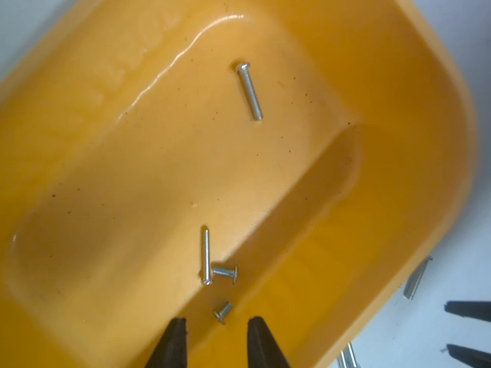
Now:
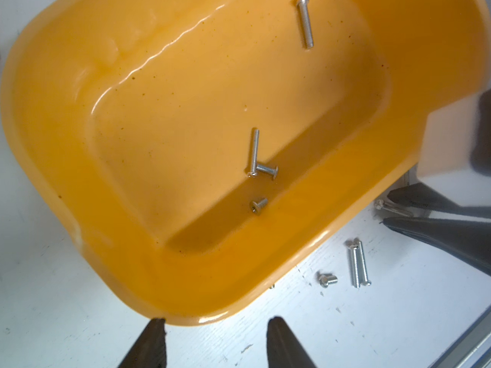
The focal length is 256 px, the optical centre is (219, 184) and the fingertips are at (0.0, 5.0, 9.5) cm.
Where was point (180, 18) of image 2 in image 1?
[97, 117]
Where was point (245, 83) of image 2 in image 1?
[187, 176]
